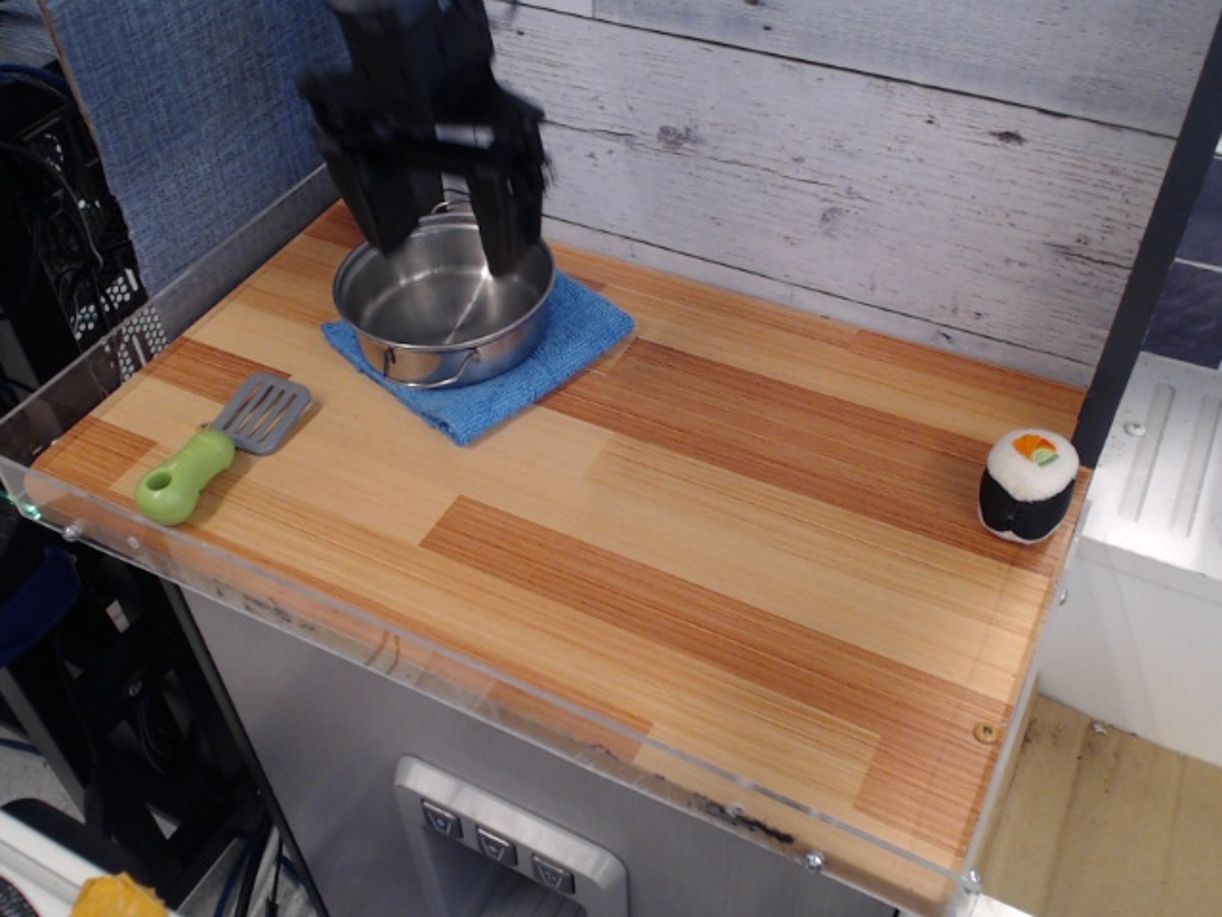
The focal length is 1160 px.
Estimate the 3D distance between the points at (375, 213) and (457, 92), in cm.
6.5
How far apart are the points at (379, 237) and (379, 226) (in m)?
0.005
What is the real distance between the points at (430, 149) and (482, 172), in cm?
3.1
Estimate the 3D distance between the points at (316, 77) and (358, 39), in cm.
5.1
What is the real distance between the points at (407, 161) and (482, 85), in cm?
4.1
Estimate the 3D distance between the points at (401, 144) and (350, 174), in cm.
2.4
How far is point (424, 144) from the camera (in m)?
0.422
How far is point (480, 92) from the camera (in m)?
0.405
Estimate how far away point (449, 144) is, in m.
0.419
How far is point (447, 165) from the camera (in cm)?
41.8
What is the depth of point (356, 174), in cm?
43.3
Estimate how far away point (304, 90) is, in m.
0.425
